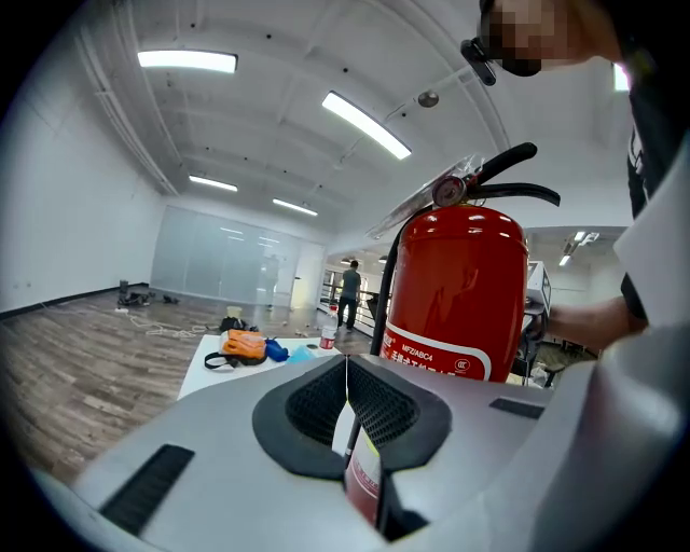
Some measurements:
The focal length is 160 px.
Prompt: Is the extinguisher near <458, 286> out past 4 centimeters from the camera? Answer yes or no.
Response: yes

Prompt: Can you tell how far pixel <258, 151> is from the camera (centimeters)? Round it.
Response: around 281 centimeters

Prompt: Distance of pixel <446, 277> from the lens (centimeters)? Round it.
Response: around 11 centimeters

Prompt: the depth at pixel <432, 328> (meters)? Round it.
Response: around 0.11 meters

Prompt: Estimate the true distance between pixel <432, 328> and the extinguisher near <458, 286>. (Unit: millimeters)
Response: around 35 millimeters

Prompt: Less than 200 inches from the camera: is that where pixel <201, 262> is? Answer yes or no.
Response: yes

